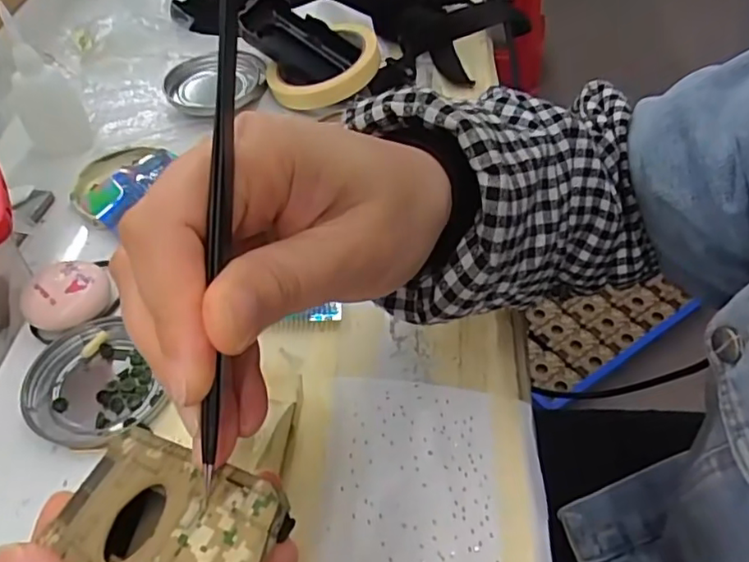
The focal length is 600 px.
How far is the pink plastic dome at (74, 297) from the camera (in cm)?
36.0
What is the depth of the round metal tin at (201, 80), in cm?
51.3
